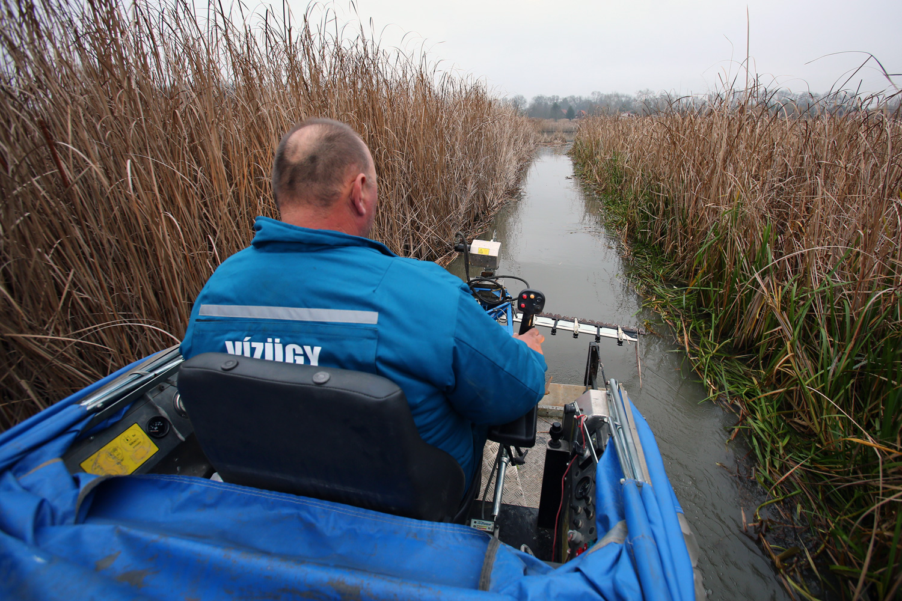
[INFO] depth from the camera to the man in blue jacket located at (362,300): 79 cm.
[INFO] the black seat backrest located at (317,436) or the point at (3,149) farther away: The point at (3,149).
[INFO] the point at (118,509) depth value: 75 cm.
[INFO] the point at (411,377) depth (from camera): 82 cm.
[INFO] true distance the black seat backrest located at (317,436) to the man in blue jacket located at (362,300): 23 cm.
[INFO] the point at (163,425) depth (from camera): 109 cm.
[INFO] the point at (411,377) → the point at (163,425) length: 69 cm.
